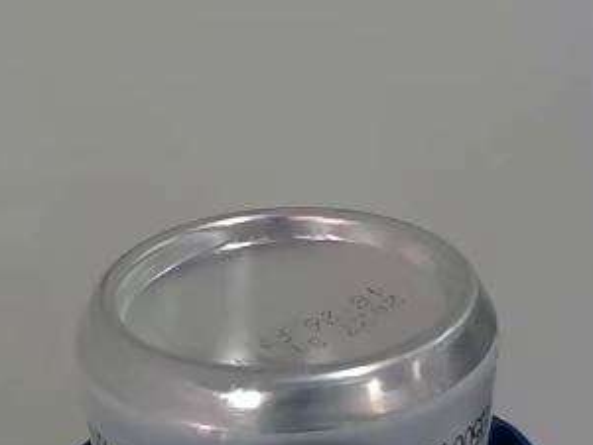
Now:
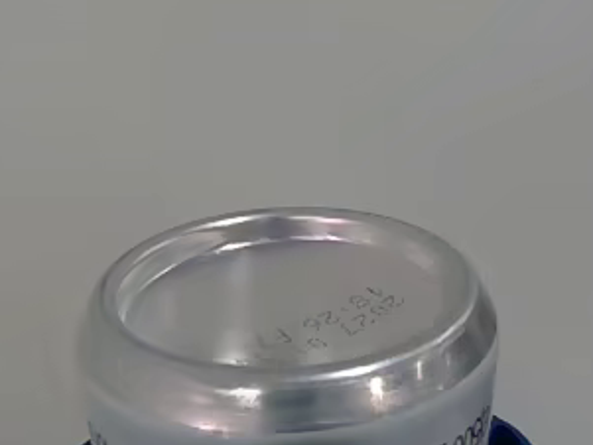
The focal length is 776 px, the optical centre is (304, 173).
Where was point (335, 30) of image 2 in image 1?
[346, 88]
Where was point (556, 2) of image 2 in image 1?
[557, 32]
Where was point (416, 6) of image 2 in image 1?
[422, 55]
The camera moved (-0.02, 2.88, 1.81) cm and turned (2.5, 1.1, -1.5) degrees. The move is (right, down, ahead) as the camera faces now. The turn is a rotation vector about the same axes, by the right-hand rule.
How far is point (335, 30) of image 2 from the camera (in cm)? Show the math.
Same point in image 1: (346, 88)
Lens distortion: small
With the camera's turn undone = (346, 88) rotated by (-2.5, -1.1, 1.5) degrees = (333, 123)
Shift in y = 123 - 30 = 93 px
Pixels from centre = 123 - 173 = -50 px
Depth = (focal length × move down - pixels from centre × move ahead) / shift = (776 × 2.88 - (-50) × 1.81) / 93 = (2234.88 - (-90.5)) / 93 = 2325.38 / 93 = 25.0 cm
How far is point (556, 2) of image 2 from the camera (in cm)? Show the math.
Same point in image 1: (557, 32)
Lens distortion: small
With the camera's turn undone = (557, 32) rotated by (-2.5, -1.1, 1.5) degrees = (542, 74)
Shift in y = 74 - 2 = 72 px
Pixels from centre = 74 - 173 = -99 px
Depth = (focal length × move down - pixels from centre × move ahead) / shift = (776 × 2.88 - (-99) × 1.81) / 72 = (2234.88 - (-179.19)) / 72 = 2414.07 / 72 = 33.5 cm
